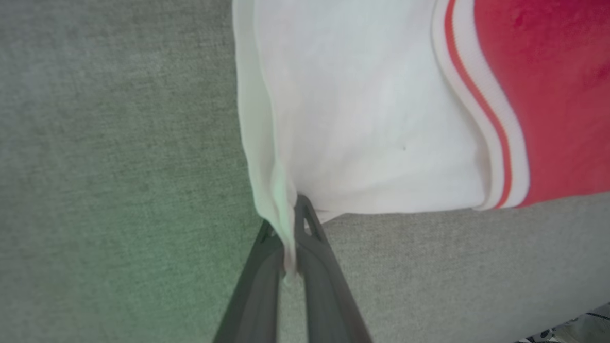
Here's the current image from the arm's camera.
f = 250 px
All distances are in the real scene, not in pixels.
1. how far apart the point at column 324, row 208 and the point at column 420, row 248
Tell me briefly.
It's about 5.4 cm.
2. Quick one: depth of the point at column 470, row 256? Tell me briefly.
It's roughly 12.6 cm from the lens.
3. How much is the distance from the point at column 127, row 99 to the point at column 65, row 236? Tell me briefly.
Estimated: 5.3 cm.
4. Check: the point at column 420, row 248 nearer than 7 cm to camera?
no
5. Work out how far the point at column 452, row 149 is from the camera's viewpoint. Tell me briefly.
Estimated at 9.8 cm.
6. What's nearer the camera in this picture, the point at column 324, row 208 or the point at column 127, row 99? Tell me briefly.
The point at column 127, row 99 sits closer.
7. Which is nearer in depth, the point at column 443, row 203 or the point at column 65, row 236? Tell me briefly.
The point at column 65, row 236 is nearer the lens.
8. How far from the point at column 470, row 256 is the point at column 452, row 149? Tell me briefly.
It comes to 6.3 cm.
